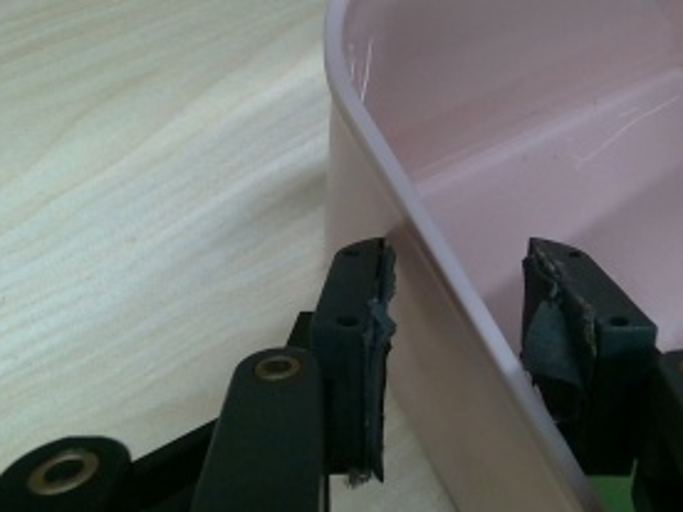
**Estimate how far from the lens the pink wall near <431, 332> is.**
It's roughly 98 millimeters from the lens.

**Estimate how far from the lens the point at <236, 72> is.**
It's roughly 223 millimeters from the lens.

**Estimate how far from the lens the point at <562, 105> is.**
It's roughly 220 millimeters from the lens.

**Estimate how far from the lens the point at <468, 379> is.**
It's roughly 90 millimeters from the lens.

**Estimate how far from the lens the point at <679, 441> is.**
It's roughly 60 millimeters from the lens.

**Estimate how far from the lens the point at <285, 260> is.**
It's roughly 204 millimeters from the lens.

